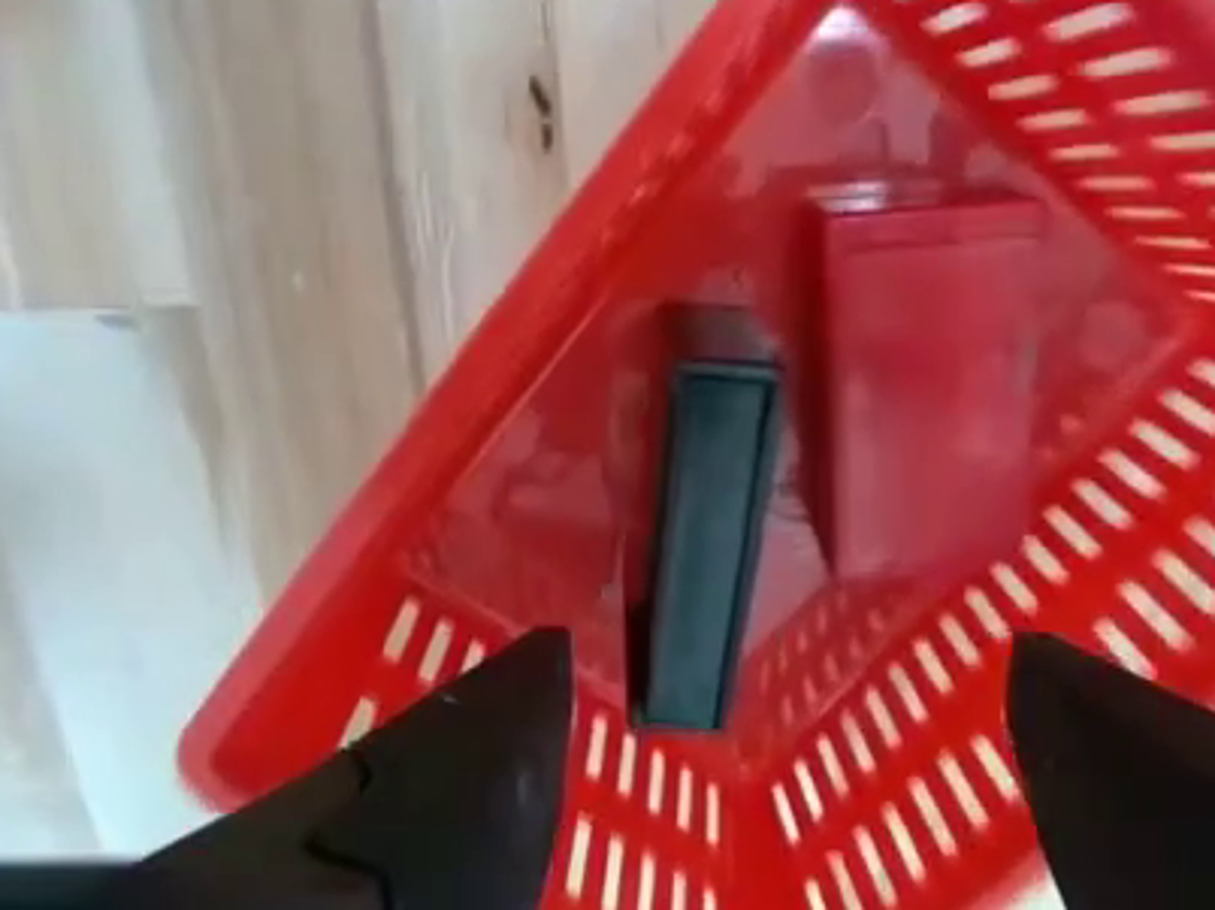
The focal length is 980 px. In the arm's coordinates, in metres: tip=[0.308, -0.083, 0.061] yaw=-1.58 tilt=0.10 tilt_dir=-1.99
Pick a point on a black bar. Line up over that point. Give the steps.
Black bar: at (705, 545)
Where the gripper would land: (749, 535)
Offset right in the picture ≈ -0.007 m
Offset up in the picture ≈ -0.001 m
Picture right, in the arm's axes = (cos(yaw), sin(yaw)) = (cos(-1.58), sin(-1.58)) = (-0.009, -1.000)
Picture up, in the arm's axes = (-sin(yaw), cos(yaw)) = (1.000, -0.009)
Move = offset right × picture right + offset up × picture up = -0.007 × (-0.009, -1.000) + (-0.001) × (1.000, -0.009) = (-0.001, 0.007) m
New position = tip + move = (0.308, -0.083) + (-0.001, 0.007) = (0.307, -0.076) m
Distance to move = √((-0.001)² + 0.007²) = 0.007 m
Lined up before the move (within 0.02 m)? 0.007 < 0.02, so yes
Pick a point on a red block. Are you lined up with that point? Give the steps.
Red block: at (923, 379)
Where the gripper would land: (749, 535)
Offset right in the picture ≈ 0.030 m
Offset up in the picture ≈ 0.017 m
Picture right, in the arm's axes = (cos(yaw), sin(yaw)) = (cos(-1.58), sin(-1.58)) = (-0.009, -1.000)
Picture up, in the arm's axes = (-sin(yaw), cos(yaw)) = (1.000, -0.009)
Move = offset right × picture right + offset up × picture up = 0.030 × (-0.009, -1.000) + 0.017 × (1.000, -0.009) = (0.017, -0.030) m
New position = tip + move = (0.308, -0.083) + (0.017, -0.030) = (0.325, -0.113) m
Distance to move = √(0.017² + (-0.030)²) = 0.034 m
Lined up (within 0.02 m)? 0.034 ≥ 0.02, so no
